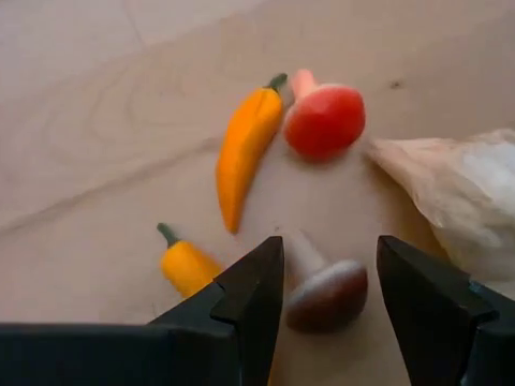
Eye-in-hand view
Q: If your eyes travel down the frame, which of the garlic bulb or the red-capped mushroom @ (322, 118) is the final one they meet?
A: The garlic bulb
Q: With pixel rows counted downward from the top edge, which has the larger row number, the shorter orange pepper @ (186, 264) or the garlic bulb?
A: The shorter orange pepper
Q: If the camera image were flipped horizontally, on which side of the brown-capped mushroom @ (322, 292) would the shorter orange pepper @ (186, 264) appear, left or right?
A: Right
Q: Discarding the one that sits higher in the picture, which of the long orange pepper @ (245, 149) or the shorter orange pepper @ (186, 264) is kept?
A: The shorter orange pepper
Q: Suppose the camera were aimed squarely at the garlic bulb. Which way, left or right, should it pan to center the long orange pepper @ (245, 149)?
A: Left
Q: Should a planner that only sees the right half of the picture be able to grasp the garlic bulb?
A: Yes
